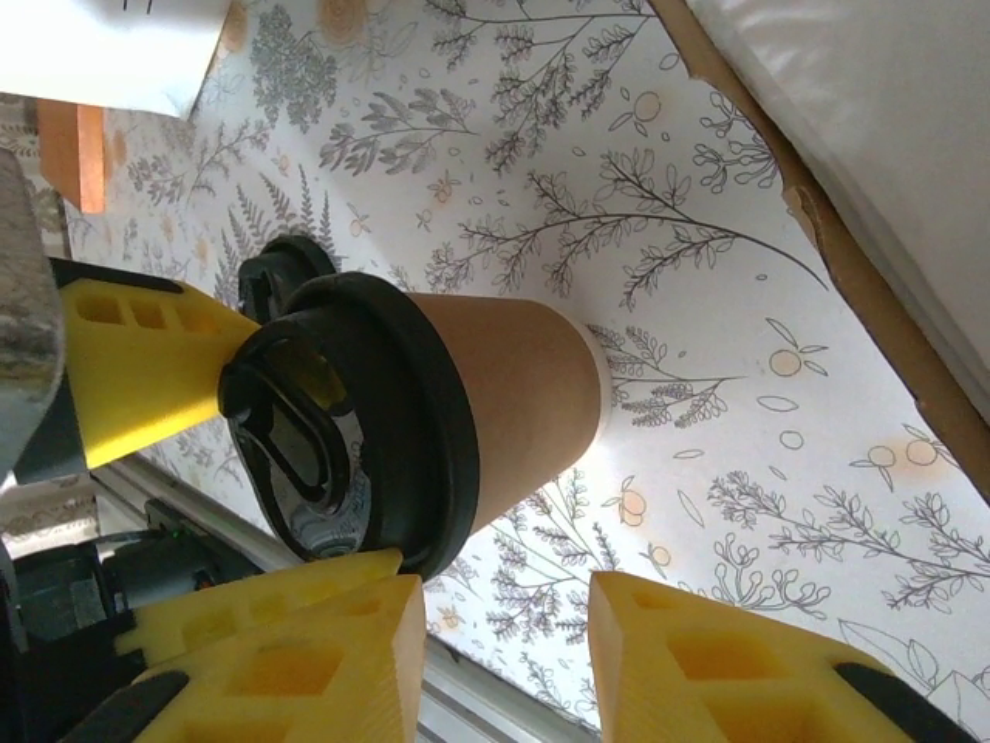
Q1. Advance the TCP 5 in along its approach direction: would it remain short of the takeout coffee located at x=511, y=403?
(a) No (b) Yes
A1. a

